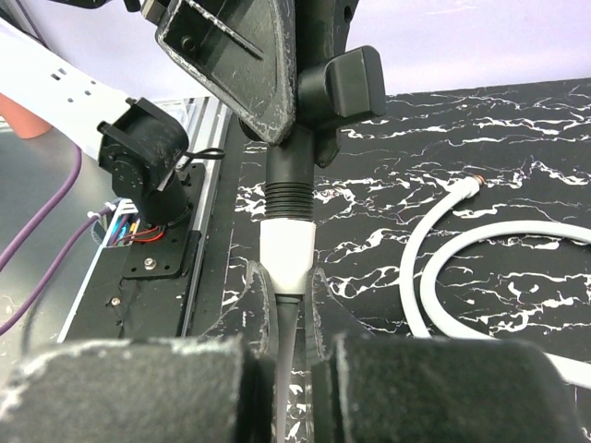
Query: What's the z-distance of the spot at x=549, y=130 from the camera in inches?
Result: 20.8 inches.
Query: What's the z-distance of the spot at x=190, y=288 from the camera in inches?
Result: 16.2 inches.
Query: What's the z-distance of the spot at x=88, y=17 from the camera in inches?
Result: 22.6 inches.
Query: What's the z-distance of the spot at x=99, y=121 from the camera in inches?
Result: 13.9 inches.
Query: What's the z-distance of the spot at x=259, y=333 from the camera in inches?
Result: 3.2 inches.
